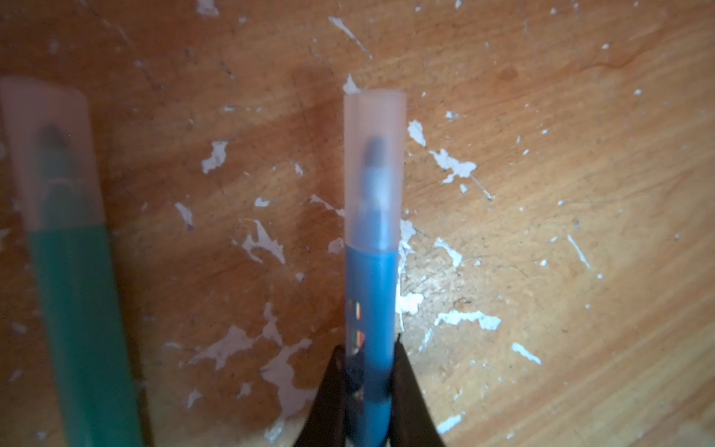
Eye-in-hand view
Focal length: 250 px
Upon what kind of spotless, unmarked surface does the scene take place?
The surface is not spotless; it has pale marks.

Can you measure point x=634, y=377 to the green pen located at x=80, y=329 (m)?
0.237 metres

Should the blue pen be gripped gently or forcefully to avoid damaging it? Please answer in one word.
Gently

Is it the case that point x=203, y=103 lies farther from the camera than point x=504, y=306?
no

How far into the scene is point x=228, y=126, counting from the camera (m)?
0.083 metres

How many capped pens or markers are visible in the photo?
Two are visible.

